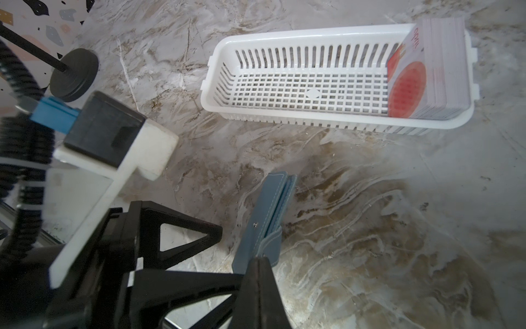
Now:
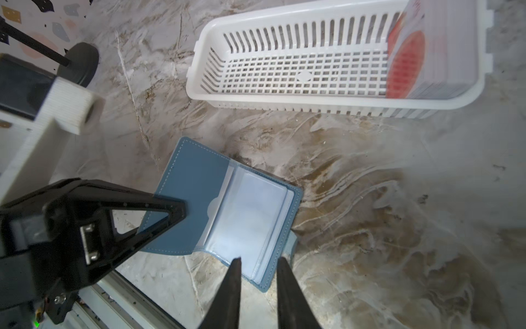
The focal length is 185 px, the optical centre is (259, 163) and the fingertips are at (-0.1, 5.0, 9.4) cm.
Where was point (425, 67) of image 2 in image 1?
[427, 92]
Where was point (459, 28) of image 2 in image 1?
[453, 62]
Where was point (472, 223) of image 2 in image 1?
[467, 227]
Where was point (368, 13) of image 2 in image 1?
[372, 41]
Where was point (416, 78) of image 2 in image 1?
[418, 101]
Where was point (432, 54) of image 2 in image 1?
[433, 82]
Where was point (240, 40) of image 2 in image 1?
[251, 57]
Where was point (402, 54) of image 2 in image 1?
[406, 79]
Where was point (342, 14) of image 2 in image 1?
[349, 41]
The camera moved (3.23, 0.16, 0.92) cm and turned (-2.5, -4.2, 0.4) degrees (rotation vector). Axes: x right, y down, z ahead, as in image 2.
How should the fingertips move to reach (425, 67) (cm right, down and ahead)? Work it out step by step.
In image 1: (427, 92)
Lens distortion: small
With the camera's turn undone = (427, 92) rotated by (2.5, 4.2, -0.4) degrees = (457, 75)
Parallax in x = 457 - 425 = 32 px
Pixels from centre = 457 - 259 = 198 px
Depth = (focal length * move right - pixels from centre * move ahead) / parallax = (185 * 3.23 - 198 * 0.92) / 32 = (597.55 - 182.16) / 32 = 415.39 / 32 = 13.0 cm
Right of the camera: about 11.7 cm
Down from the camera: about -6.3 cm
From the fingertips = (right, down, depth) - fingertips = (11.7, -6.3, 13.0) - (-0.1, 5.0, 9.4) = (11.8, -11.3, 3.6) cm
Between the fingers? no
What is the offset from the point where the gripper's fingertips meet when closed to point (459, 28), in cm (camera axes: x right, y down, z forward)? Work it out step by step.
In image 1: (453, 62)
Lens distortion: small
With the camera's turn undone = (453, 62) rotated by (2.5, 4.2, -0.4) degrees = (489, 40)
Parallax in x = 489 - 459 = 30 px
Pixels from centre = 489 - 259 = 230 px
Depth = (focal length * move right - pixels from centre * move ahead) / parallax = (185 * 3.23 - 230 * 0.92) / 30 = (597.55 - 211.6) / 30 = 385.95 / 30 = 12.9 cm
Right of the camera: about 14.0 cm
Down from the camera: about -8.8 cm
From the fingertips = (right, down, depth) - fingertips = (14.0, -8.8, 12.9) - (-0.1, 5.0, 9.4) = (14.1, -13.8, 3.5) cm
Between the fingers? no
